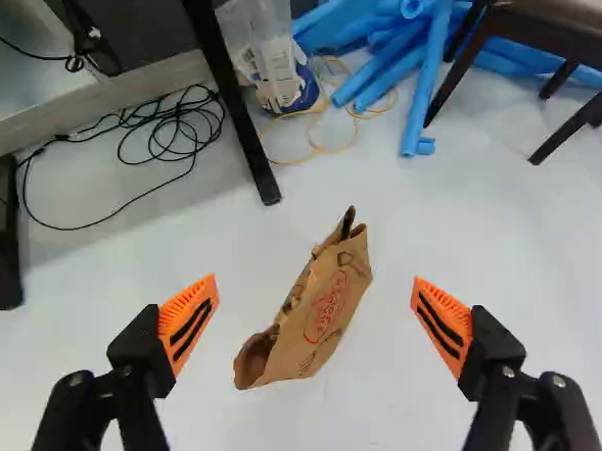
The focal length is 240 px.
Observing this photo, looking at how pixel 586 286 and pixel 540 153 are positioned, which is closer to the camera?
pixel 586 286

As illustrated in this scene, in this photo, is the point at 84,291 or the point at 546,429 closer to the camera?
the point at 546,429

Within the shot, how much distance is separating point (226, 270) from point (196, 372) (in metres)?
0.30

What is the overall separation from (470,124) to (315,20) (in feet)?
2.34

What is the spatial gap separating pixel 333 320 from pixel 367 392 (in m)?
0.25

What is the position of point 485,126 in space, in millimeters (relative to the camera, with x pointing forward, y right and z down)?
(931, 730, -394)

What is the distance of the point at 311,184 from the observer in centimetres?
87.3

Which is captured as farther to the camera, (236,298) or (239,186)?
(239,186)

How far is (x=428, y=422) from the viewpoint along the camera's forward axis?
626 millimetres

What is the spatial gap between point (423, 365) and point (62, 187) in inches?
53.13

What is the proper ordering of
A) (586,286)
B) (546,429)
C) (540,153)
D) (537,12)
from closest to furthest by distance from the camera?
(546,429) < (537,12) < (586,286) < (540,153)

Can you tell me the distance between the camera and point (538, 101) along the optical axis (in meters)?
0.96

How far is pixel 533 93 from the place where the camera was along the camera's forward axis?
98.0cm

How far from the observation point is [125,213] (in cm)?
86.8

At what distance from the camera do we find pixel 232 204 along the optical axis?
86.0cm

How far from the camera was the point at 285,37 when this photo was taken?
0.74m

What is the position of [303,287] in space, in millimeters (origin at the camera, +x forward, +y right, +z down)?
(466, 3, 118)

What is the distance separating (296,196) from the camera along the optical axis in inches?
33.86

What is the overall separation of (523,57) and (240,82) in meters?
1.15

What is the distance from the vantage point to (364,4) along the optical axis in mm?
773

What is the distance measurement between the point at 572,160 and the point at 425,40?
2.409ft

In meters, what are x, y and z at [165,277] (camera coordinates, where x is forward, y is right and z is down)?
(0.790, -0.430, 0.164)

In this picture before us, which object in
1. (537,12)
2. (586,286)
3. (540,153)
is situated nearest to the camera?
(537,12)
